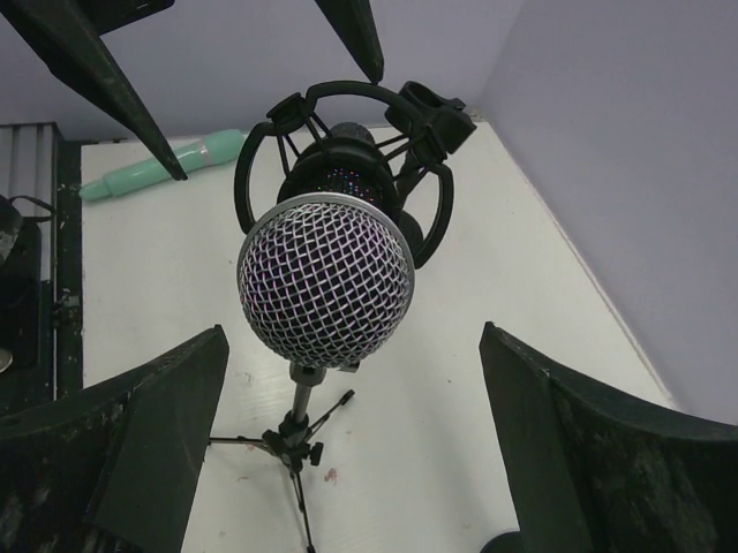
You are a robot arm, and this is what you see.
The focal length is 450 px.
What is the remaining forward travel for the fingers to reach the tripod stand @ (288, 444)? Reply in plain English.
5.9 cm.
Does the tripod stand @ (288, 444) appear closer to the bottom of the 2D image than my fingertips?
Yes.
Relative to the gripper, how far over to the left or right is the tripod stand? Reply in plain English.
6.4 cm to the left.
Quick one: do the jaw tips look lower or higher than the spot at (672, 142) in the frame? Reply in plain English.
In the frame, the jaw tips appear lower than the spot at (672, 142).
